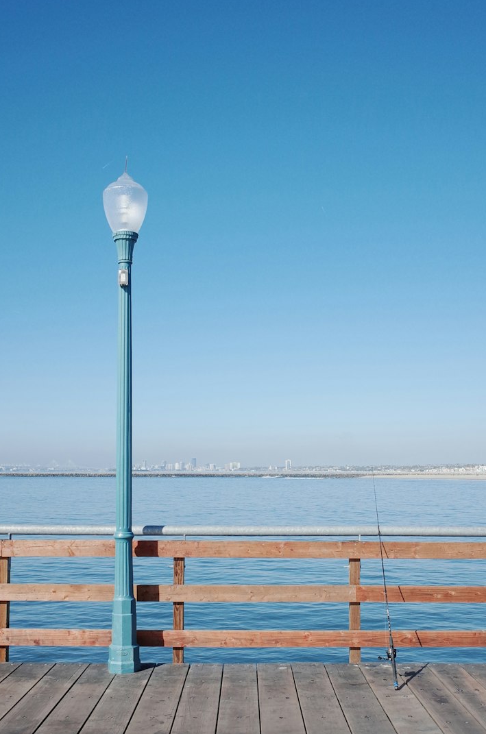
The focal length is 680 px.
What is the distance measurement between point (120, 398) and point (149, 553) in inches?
46.2

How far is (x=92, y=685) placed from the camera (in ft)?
14.5

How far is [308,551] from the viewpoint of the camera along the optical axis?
16.1ft

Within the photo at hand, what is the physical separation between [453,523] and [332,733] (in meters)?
28.5

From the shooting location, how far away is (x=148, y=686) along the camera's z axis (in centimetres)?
442

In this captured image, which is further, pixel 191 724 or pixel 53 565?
pixel 53 565

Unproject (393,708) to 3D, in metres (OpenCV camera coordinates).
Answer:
(0.90, 2.05, 3.95)

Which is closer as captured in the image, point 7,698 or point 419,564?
point 7,698

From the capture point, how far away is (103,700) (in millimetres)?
4115

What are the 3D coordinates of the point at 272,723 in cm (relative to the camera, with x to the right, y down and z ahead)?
(17, 200, 372)

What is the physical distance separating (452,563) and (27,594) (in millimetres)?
17410

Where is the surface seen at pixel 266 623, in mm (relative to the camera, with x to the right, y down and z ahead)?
(422, 4657, 12122)

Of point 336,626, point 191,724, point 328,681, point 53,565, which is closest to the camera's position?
point 191,724

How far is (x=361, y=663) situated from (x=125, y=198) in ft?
12.7

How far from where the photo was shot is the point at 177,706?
4029mm

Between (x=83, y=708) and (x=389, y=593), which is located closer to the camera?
(x=83, y=708)

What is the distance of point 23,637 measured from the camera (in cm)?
491

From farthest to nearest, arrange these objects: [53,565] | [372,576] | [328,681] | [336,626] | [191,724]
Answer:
[53,565] > [372,576] > [336,626] > [328,681] > [191,724]

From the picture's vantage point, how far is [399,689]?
170 inches

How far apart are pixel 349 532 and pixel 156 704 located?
67.4 inches

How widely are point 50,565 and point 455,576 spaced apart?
11143 mm

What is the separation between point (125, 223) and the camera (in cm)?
515

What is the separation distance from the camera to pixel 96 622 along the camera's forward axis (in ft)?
39.5
